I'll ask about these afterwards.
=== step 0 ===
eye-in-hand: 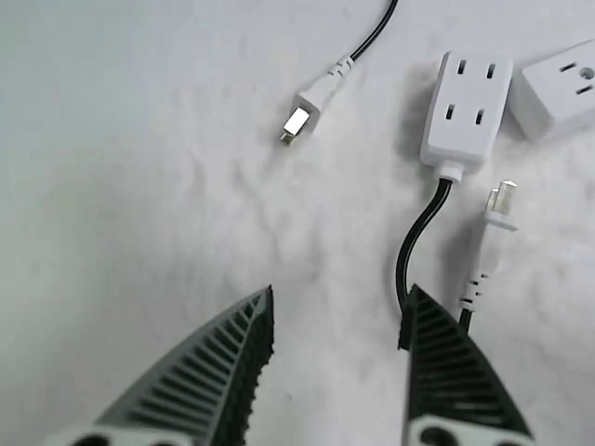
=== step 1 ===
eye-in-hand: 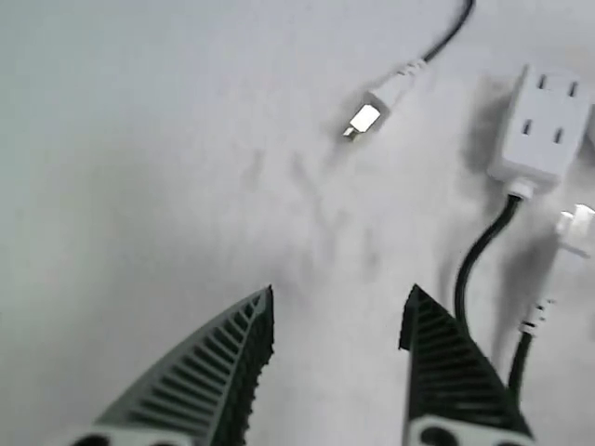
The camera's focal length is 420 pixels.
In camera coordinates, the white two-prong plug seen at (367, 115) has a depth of 0.162 m.
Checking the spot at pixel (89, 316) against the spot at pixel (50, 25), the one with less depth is the spot at pixel (89, 316).
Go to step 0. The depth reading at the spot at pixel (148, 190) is 0.183 m.
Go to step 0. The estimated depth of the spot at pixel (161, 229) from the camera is 0.178 m.
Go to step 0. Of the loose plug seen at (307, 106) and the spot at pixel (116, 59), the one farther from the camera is the spot at pixel (116, 59).
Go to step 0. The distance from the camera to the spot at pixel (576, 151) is 0.160 m.
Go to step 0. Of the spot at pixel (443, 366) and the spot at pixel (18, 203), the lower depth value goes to the spot at pixel (443, 366).
